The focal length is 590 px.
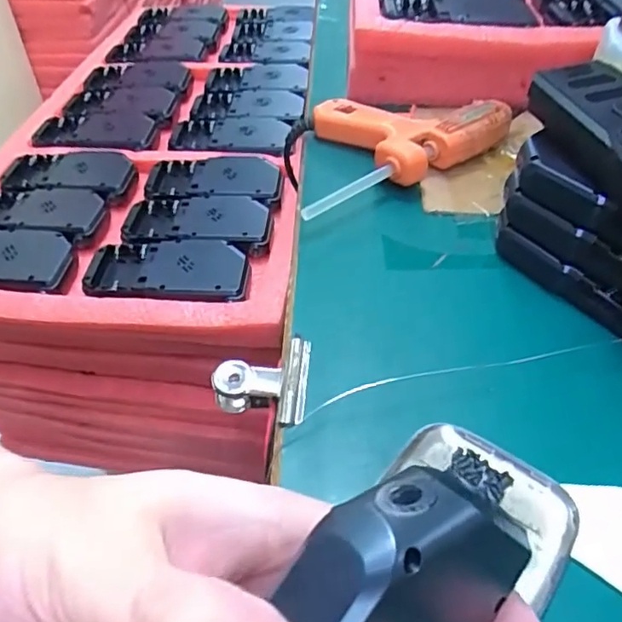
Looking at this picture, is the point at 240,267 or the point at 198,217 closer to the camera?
the point at 240,267

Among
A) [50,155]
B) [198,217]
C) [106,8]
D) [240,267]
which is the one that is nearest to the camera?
[240,267]

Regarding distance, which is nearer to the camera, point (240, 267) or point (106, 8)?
point (240, 267)

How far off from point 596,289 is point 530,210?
0.055 meters

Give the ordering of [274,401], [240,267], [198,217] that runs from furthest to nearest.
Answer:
[198,217]
[240,267]
[274,401]

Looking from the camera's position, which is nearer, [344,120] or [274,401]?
[274,401]

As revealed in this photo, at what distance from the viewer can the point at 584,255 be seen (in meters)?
0.303

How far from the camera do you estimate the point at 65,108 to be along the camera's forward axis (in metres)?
0.615

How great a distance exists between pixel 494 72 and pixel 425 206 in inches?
6.06

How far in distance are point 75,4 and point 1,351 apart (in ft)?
4.347

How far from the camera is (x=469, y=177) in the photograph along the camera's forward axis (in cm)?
40.3

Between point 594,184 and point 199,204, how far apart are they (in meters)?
0.307

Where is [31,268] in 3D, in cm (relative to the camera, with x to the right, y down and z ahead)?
(-20.1, -3.0, 43.1)

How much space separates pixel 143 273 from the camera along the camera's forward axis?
16.89 inches

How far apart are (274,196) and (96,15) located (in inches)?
51.38

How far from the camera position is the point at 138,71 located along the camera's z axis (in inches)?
26.76

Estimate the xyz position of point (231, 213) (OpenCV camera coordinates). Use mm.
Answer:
(-64, -78, 474)

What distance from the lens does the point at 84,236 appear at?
464mm

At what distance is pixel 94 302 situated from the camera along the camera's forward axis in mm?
412

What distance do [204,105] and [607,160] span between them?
0.454m

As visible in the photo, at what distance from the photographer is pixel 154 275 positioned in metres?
0.423

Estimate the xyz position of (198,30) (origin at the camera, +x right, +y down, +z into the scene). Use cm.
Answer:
(-14.3, -35.7, 75.6)

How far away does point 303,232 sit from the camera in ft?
1.170
